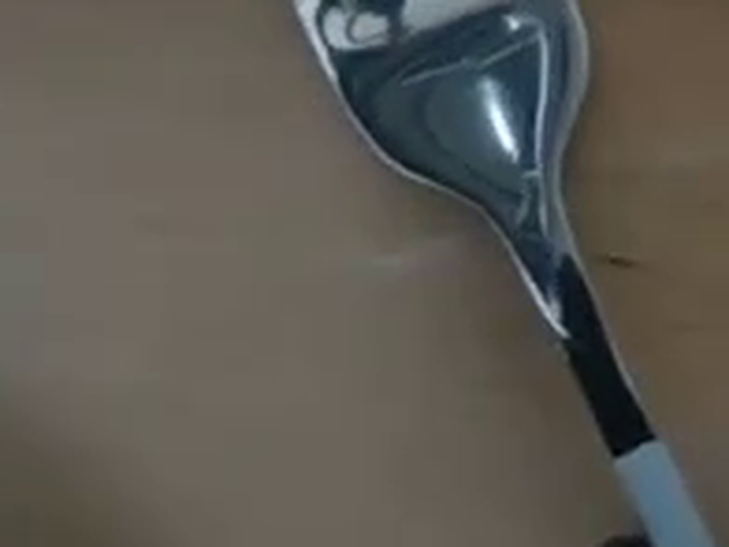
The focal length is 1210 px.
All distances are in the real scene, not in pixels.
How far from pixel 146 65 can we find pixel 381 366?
2.9cm

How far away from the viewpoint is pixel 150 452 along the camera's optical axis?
10.8 centimetres

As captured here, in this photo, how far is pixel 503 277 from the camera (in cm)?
9.7

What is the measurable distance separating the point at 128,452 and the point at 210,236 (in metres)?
0.02

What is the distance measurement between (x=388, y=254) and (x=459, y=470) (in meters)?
0.02

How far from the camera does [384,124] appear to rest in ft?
0.31

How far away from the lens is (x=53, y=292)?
107 millimetres

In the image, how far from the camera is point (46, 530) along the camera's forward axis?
0.11 m

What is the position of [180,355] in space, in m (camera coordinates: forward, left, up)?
(0.105, 0.014, -0.007)

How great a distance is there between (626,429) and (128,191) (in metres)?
0.04

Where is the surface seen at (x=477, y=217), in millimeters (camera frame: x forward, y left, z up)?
(97, -9, 4)

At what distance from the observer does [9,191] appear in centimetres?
10.6

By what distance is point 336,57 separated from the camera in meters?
0.09

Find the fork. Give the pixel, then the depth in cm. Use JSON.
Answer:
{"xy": [425, 57], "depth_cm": 9.2}

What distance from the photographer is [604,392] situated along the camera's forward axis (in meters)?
0.10
